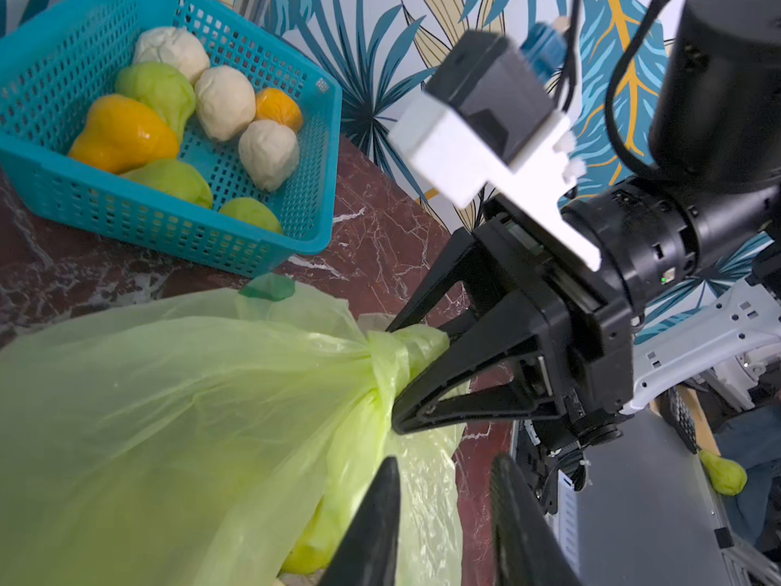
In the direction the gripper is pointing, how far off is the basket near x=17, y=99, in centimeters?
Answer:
about 24.6 cm
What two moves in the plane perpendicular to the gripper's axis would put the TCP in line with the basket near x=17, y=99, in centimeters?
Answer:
left: 33.3 cm; up: 6.3 cm
